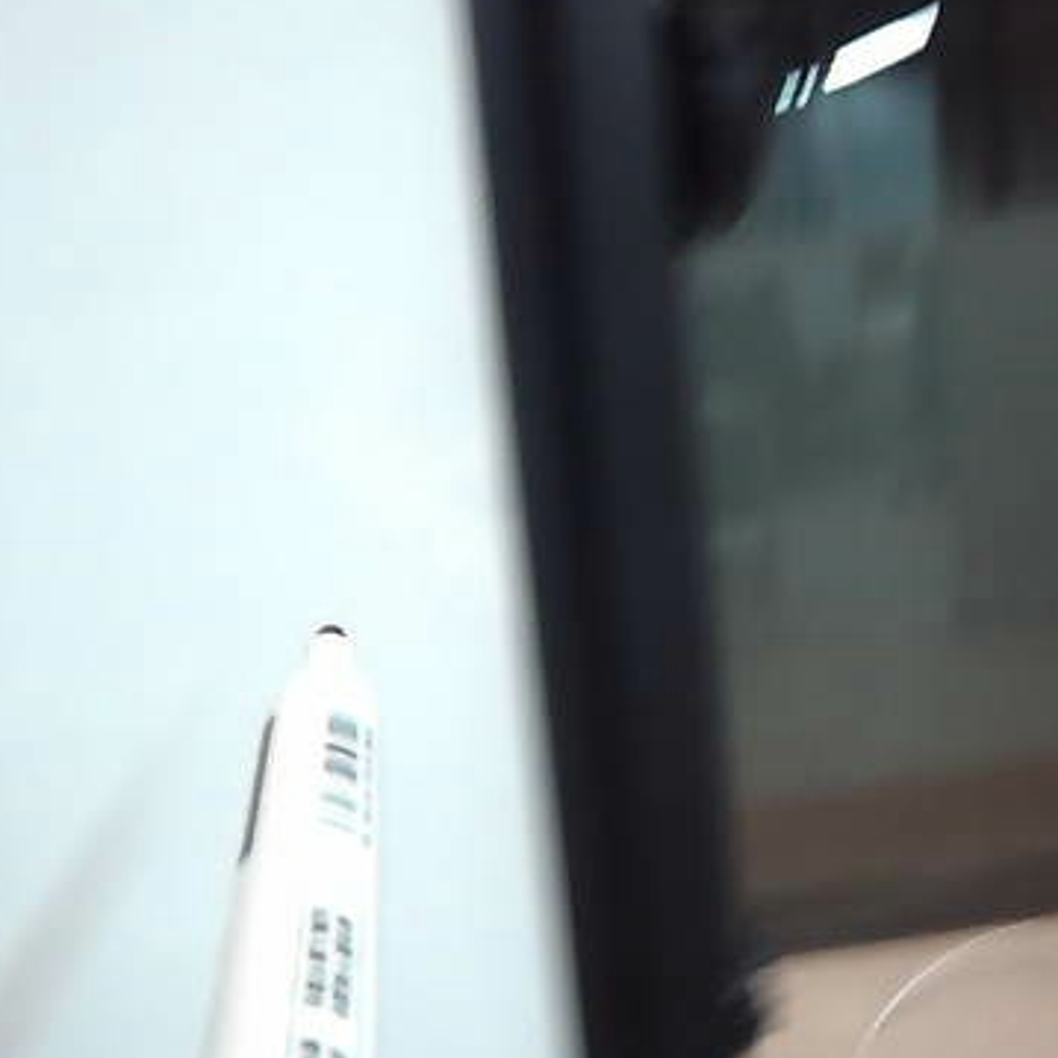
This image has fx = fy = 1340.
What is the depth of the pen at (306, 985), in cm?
11.4
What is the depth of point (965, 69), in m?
2.36
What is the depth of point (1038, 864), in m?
2.60
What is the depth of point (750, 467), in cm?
239.4
